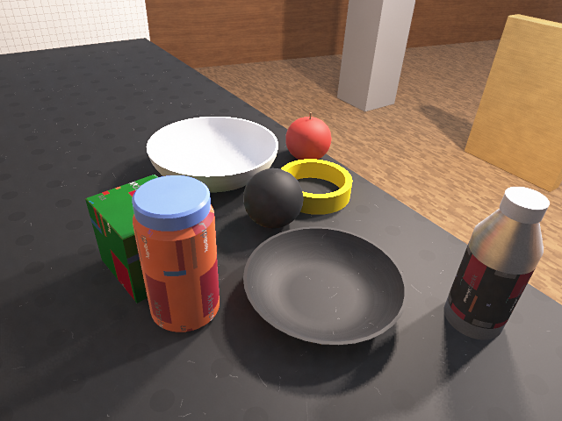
[request] Need depth of the ball near (273,198) from the camera.
A: 44 cm B: 84 cm
[reply] A
[request] Estimate the true distance between the spot at pixel (276,178) and the jar near (177,251).
A: 10 cm B: 6 cm C: 17 cm D: 4 cm
[reply] C
[request] How far is the jar near (177,251) from where the picture was taken?
A: 48 cm B: 31 cm
[reply] B
[request] What depth would a depth sensor at the camera report for the bowl near (213,151)?
A: 42 cm B: 90 cm C: 61 cm
[reply] C
[request] What's the camera depth reading for the spot at pixel (199,138)?
A: 61 cm B: 18 cm C: 41 cm D: 28 cm
[reply] A
[request] what is distance between the ball near (273,198) and the bowl near (213,151)
A: 35 cm B: 102 cm C: 20 cm D: 60 cm
[reply] C
